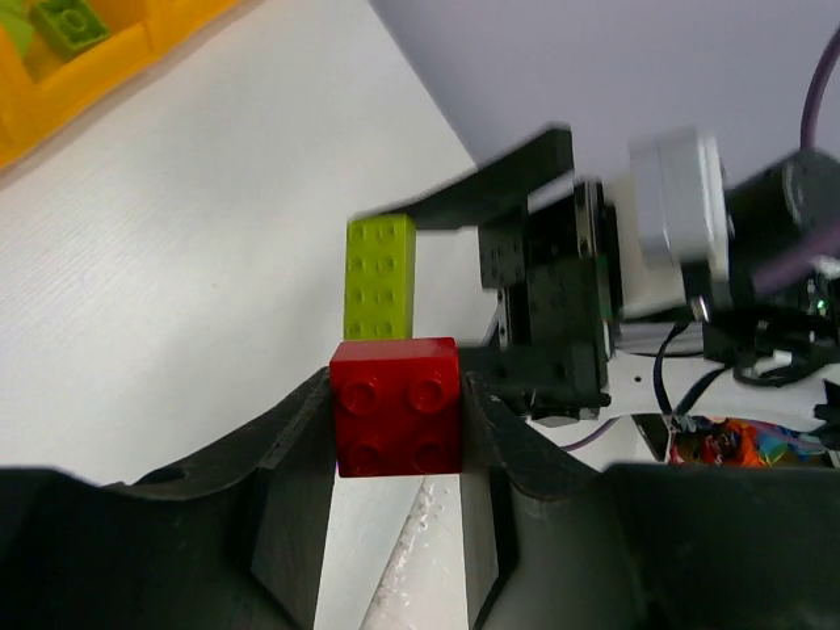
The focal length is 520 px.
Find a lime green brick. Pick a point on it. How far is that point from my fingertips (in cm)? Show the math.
Where the fingertips would meet: pixel (395, 381), depth ≈ 14.9 cm
Lime green brick: pixel (381, 242), depth ≈ 25.7 cm
Ahead = object depth − fingertip depth = 25.7 − 14.9 = 10.8 cm
Right of the fingertips ≈ -1.1 cm
Down from the fingertips ≈ -5.7 cm
Straight-line distance = √(ahead² + right² + down²) = √(10.8² + (-1.1)² + (-5.7)²) = 12.3 cm
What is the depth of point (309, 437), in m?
0.103
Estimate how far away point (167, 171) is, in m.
0.387
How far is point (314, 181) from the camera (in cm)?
48.8
